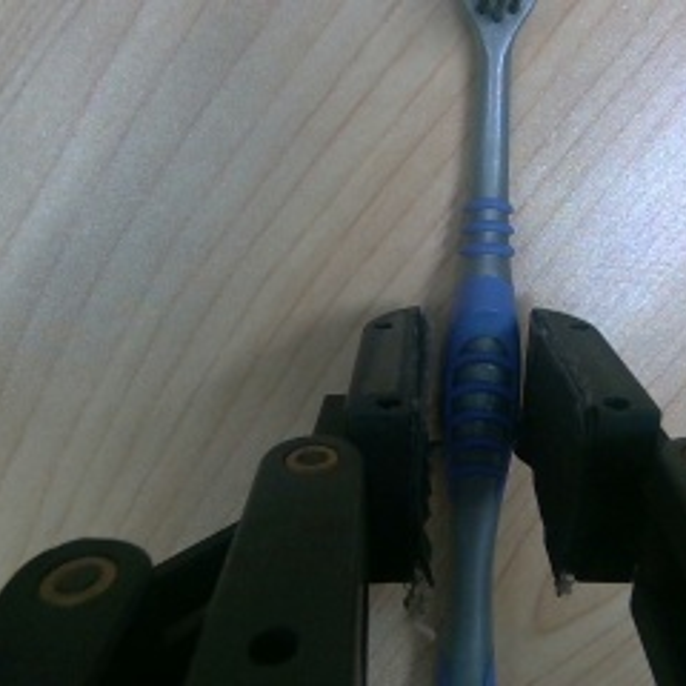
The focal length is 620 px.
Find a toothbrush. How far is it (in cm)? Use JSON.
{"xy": [481, 347], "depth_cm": 9.0}
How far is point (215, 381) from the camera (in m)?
0.109
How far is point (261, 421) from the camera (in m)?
0.111
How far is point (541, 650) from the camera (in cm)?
12.4
